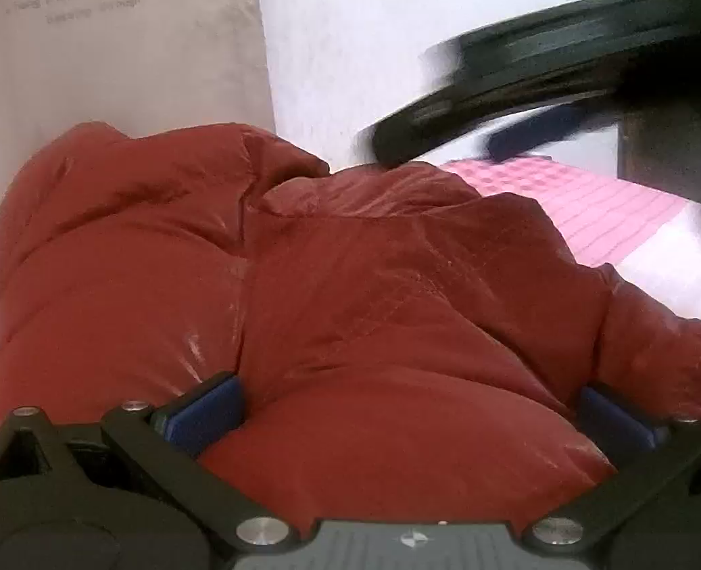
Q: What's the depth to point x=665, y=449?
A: ~0.072 m.
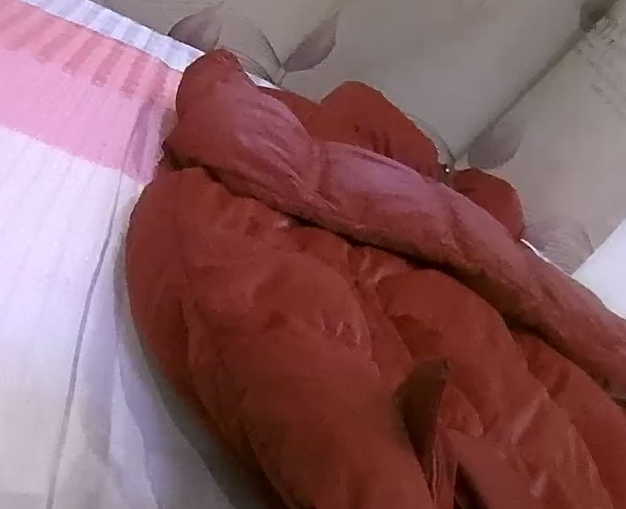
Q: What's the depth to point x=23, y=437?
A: ~0.223 m.
